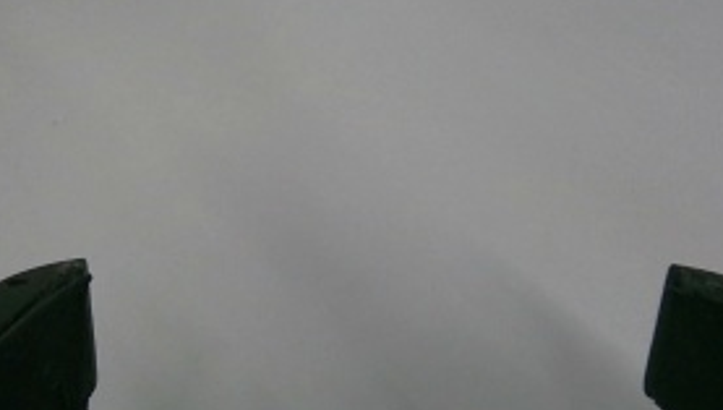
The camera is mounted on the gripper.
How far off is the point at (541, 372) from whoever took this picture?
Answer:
14.0 centimetres from the camera.
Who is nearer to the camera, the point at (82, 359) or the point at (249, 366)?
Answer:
Pretty sure it's the point at (82, 359).
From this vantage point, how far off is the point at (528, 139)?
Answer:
It's 19.1 centimetres away.
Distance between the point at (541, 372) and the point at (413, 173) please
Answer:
Somewhere around 6.9 centimetres.
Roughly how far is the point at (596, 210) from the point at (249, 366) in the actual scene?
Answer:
Around 11.1 centimetres, point to point.
